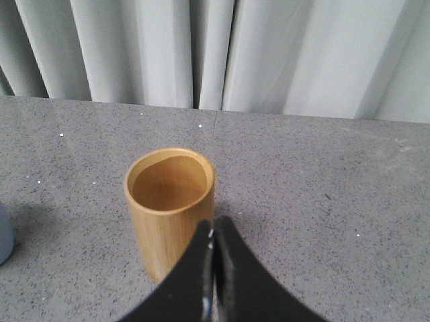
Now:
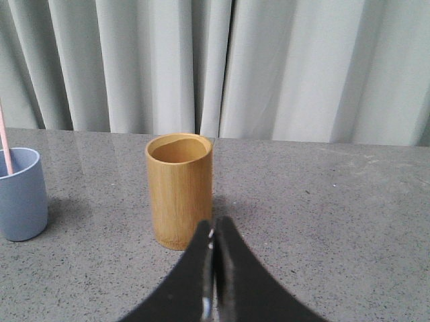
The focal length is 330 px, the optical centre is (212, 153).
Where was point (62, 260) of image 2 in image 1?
[32, 302]
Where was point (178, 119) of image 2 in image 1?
[173, 89]
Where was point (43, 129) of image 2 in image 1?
[11, 95]
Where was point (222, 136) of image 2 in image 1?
[226, 108]
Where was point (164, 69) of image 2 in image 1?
[154, 26]
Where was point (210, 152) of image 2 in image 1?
[212, 185]
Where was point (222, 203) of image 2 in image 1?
[225, 213]
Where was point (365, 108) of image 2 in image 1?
[402, 77]
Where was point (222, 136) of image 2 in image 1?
[225, 108]
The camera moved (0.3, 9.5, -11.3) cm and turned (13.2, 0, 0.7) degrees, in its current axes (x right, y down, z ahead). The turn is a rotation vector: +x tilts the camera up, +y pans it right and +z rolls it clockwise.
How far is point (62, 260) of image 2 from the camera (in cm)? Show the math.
In image 1: (32, 302)
Lens distortion: small
With the camera's turn undone = (32, 302) rotated by (-13.2, 0, -0.7) degrees = (8, 409)
Parallax in y = 409 - 260 = 149 px
Pixels from centre = 409 - 153 = 256 px
Depth = (focal length * move down - pixels from centre * move ahead) / parallax = (330 * 9.5 - 256 * (-11.3)) / 149 = (3135 - (-2892.8)) / 149 = 6027.8 / 149 = 40.5 cm
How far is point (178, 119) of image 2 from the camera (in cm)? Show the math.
In image 1: (173, 89)
Lens distortion: small
With the camera's turn undone = (173, 89) rotated by (-13.2, 0, -0.7) degrees = (173, 166)
Parallax in y = 166 - 119 = 47 px
Pixels from centre = 166 - 153 = 13 px
Depth = (focal length * move down - pixels from centre * move ahead) / parallax = (330 * 9.5 - 13 * (-11.3)) / 47 = (3135 - (-146.9)) / 47 = 3281.9 / 47 = 69.8 cm
